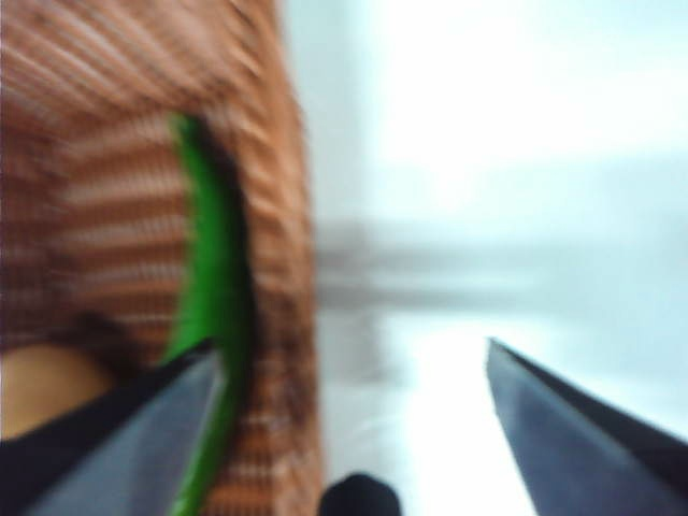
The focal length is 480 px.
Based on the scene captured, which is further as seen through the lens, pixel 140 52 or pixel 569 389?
pixel 140 52

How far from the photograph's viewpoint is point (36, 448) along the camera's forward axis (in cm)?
6.1

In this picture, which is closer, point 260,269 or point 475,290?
point 260,269

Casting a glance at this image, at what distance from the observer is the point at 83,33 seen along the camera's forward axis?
18.2 cm

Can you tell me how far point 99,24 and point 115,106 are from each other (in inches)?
2.03

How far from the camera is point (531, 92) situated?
0.166 m

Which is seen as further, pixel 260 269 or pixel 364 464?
pixel 364 464

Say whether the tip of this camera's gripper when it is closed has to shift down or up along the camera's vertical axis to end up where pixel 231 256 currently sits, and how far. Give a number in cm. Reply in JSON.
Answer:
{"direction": "up", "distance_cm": 2.6}

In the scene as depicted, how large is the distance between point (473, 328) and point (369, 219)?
0.188 feet

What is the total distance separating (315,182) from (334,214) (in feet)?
0.052

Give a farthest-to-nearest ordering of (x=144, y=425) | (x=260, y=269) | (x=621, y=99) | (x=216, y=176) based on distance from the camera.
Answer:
1. (x=216, y=176)
2. (x=621, y=99)
3. (x=260, y=269)
4. (x=144, y=425)

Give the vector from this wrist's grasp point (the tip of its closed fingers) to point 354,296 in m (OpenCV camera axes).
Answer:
(0.001, -0.010, 0.062)

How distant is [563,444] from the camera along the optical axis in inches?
3.12

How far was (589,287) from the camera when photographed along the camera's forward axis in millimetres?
162

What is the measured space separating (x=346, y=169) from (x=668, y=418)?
5.53 inches

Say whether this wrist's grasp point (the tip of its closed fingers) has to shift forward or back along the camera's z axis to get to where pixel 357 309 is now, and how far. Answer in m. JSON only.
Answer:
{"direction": "forward", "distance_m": 0.062}

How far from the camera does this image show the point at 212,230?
17.6cm

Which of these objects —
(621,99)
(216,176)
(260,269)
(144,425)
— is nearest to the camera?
(144,425)

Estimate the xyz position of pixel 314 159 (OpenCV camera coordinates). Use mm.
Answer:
(-16, -40, 200)

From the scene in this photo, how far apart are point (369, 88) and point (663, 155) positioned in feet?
0.340

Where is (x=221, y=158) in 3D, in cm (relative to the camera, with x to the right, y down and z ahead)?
(-5.3, -4.0, 19.8)

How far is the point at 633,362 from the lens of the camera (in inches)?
6.23

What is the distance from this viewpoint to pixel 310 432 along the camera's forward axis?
0.095m

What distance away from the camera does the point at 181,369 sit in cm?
9.1

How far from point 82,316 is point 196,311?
0.095m

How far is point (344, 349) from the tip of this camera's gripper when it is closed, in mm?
65

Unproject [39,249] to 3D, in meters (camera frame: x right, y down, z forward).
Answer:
(-0.152, -0.003, 0.236)
